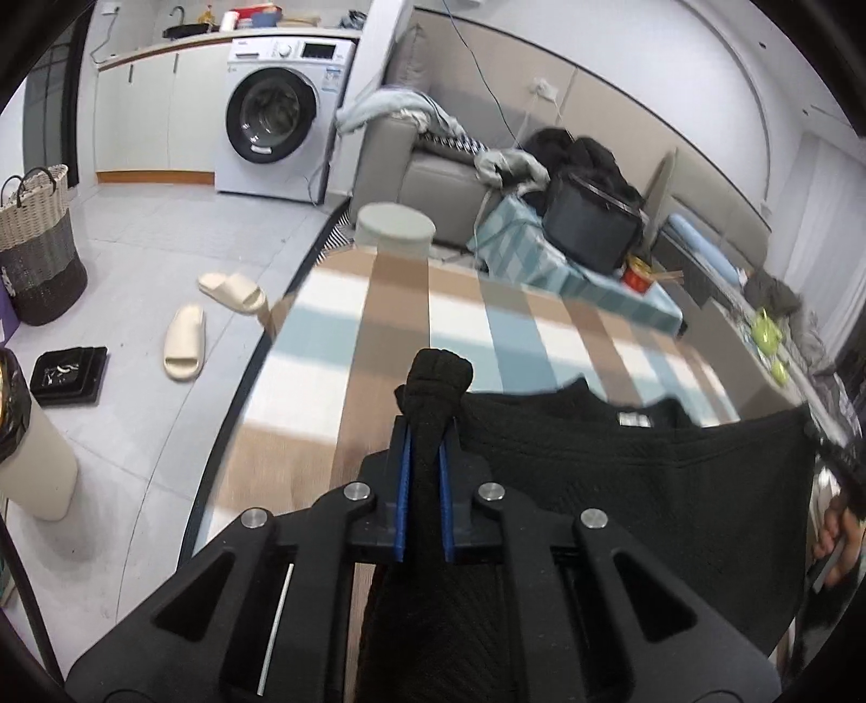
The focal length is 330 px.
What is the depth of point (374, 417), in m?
0.212
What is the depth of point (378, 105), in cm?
98.3
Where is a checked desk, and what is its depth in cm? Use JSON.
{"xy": [347, 325], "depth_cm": 26.8}
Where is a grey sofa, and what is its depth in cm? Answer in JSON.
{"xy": [433, 179], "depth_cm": 117.6}
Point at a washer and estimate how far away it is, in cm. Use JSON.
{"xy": [282, 114], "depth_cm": 114.6}
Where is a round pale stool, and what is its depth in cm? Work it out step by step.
Pixel: (395, 227)
Opposite edges: (356, 220), (432, 238)
Apparent size = sqrt((432 - 356)^2 + (238 - 220)^2) = 78 px
Real size: about 25.5 cm
Depth = focal length * real size / apparent size = 330 * 25.5 / 78 = 107.9 cm
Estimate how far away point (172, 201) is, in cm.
119.9
